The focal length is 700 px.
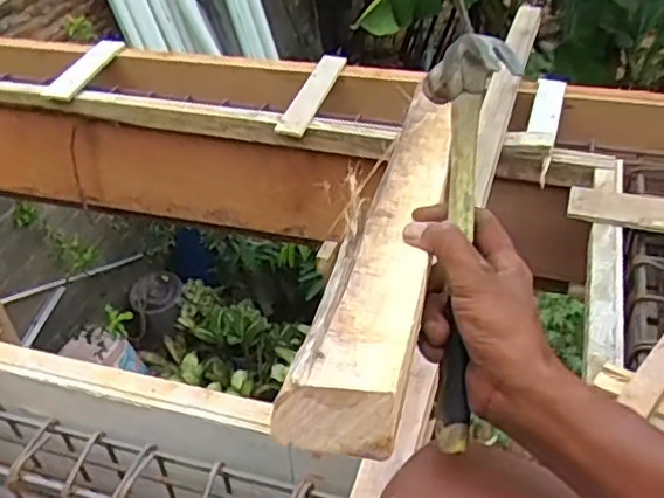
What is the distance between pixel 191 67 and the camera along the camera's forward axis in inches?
67.94

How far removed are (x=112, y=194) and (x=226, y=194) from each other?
322 millimetres

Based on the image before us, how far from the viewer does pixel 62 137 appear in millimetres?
1731

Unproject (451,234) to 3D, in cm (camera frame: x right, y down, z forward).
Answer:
(7.6, -0.9, 44.2)

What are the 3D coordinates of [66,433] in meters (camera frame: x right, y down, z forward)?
(-0.387, 0.268, 1.012)

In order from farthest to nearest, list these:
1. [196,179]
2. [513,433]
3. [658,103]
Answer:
[196,179] > [658,103] > [513,433]

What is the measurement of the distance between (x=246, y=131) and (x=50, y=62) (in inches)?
23.65

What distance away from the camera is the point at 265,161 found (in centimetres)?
162.9

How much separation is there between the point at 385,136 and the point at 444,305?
110.4 centimetres

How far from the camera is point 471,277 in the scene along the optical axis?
0.433m

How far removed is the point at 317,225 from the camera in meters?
1.760

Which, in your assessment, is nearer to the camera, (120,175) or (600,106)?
(600,106)

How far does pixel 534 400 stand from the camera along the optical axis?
414mm

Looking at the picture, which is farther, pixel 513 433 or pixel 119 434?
pixel 119 434

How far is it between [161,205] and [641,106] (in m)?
1.158

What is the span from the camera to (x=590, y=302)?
111.7cm

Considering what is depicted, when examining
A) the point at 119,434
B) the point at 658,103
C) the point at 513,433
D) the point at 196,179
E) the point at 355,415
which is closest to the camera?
the point at 355,415

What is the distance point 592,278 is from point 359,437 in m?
0.940

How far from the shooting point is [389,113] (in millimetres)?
1792

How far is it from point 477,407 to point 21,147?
1674mm

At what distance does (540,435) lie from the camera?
42.0 centimetres

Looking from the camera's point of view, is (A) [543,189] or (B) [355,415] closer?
(B) [355,415]

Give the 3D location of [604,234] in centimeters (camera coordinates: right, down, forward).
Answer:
(49.0, -2.6, 124.9)
